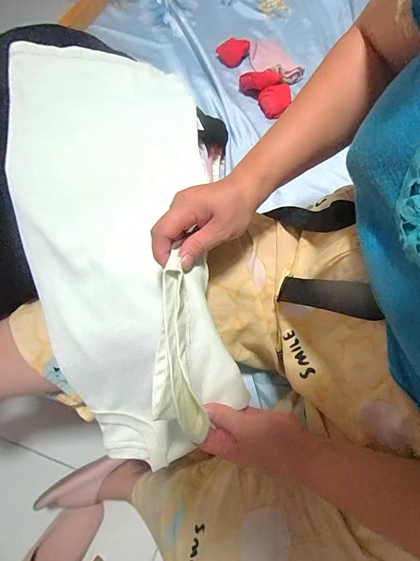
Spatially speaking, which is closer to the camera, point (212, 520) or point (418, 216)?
point (418, 216)

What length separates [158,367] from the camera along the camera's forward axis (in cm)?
32.0

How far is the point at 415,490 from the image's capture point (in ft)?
0.871

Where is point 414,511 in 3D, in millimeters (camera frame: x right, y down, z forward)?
(175, 198, 256)

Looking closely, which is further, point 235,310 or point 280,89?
point 280,89

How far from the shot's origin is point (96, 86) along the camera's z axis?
0.462 metres

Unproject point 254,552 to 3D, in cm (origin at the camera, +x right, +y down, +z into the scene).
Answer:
(4.7, 28.6, 31.9)

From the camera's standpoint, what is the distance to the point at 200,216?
0.291m

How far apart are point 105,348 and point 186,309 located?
141mm

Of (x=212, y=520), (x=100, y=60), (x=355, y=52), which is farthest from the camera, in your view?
(x=100, y=60)

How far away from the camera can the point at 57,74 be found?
0.451m

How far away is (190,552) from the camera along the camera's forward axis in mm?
360

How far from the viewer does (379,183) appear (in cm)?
22.6

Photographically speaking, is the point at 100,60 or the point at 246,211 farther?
the point at 100,60

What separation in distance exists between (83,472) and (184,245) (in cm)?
62.6

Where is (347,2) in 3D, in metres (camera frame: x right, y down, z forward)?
(0.357, -0.720, 0.793)

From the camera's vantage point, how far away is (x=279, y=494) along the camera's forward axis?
1.096ft

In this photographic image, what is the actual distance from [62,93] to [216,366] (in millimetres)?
436

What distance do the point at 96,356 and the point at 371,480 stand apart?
32.7 cm

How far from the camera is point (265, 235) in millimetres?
390

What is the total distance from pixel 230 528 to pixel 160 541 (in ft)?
0.572

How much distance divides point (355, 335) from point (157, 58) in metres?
0.785

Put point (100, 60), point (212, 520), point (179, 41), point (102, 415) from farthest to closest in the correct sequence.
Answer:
1. point (179, 41)
2. point (100, 60)
3. point (102, 415)
4. point (212, 520)
